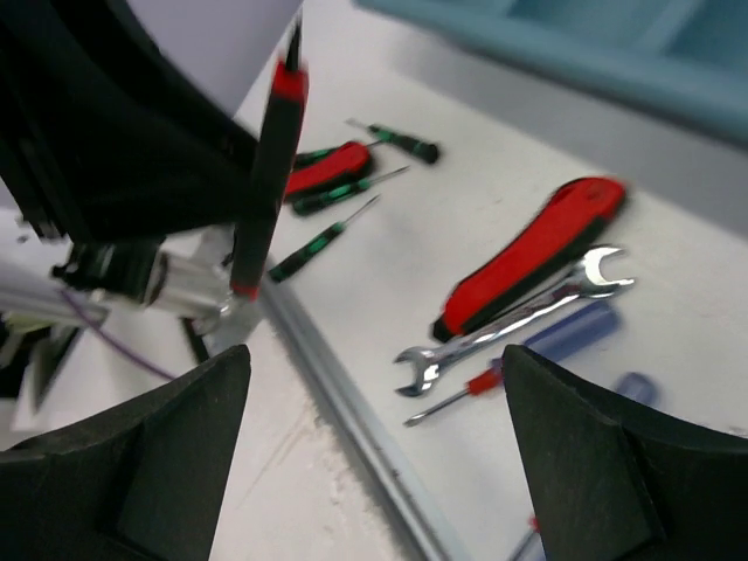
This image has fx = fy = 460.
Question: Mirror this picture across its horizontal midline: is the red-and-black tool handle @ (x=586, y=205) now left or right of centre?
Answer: Right.

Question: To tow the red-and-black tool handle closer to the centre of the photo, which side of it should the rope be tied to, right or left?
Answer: Left.

